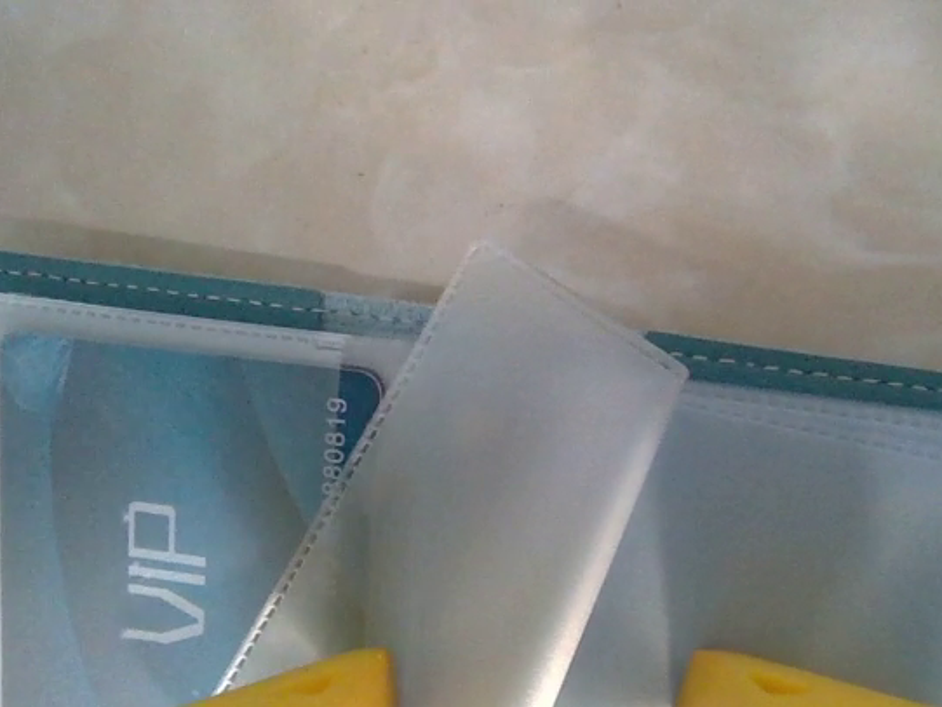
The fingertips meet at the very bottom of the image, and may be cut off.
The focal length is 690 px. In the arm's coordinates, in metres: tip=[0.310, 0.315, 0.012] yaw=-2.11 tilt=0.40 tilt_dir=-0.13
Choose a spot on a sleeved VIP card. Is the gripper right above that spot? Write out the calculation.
Sleeved VIP card: at (168, 478)
Spot straight below the gripper: (558, 684)
Gap right in the image: about -0.059 m
Gap up in the image: about 0.027 m
Image right, in the arm's axes = (cos(yaw), sin(yaw)) = (cos(-2.11), sin(-2.11)) = (-0.513, -0.858)
Image up, in the arm's axes = (-sin(yaw), cos(yaw)) = (0.858, -0.513)
Move = gap right * image right + gap up * image up = -0.059 * (-0.513, -0.858) + 0.027 * (0.858, -0.513) = (0.053, 0.037) m
Target = tip + move = (0.310, 0.315) + (0.053, 0.037) = (0.363, 0.352) m
Distance to move = sqrt(0.053^2 + 0.037^2) = 0.065 m
Lined up (within 0.02 m)? 0.065 >= 0.02, so no
